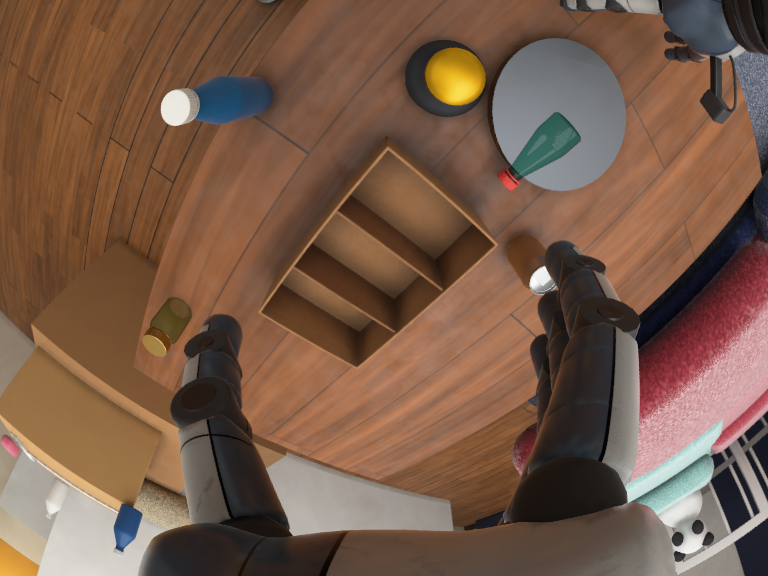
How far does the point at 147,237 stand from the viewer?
115.1 centimetres

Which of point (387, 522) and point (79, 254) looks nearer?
point (79, 254)

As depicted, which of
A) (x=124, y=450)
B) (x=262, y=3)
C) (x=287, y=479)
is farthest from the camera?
(x=287, y=479)

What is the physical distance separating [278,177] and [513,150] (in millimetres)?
266

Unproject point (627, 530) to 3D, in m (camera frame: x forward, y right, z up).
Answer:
(0.021, 0.027, -0.027)

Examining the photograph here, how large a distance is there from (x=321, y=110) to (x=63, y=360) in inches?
48.15

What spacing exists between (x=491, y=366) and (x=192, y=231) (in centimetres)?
51.7

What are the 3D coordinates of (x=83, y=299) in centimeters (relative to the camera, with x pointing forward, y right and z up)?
(86.0, -114.1, -4.4)

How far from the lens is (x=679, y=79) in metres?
0.25

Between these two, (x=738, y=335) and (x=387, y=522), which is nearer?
(x=738, y=335)

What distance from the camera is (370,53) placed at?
0.27m

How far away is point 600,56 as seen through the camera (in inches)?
9.99

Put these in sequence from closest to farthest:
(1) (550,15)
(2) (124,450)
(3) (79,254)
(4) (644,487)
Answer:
(1) (550,15), (2) (124,450), (4) (644,487), (3) (79,254)

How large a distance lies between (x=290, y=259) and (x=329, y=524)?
91.66 inches

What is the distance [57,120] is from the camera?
2.568 feet

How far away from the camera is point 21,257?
1.16 m

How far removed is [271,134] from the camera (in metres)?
0.32

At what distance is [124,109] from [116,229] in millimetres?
555

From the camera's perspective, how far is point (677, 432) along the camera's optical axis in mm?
571

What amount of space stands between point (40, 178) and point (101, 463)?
4.679 feet

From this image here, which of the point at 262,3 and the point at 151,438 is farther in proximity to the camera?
the point at 151,438

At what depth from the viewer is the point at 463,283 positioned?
0.43 meters

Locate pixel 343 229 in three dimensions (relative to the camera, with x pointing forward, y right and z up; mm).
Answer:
(385, -49, 70)
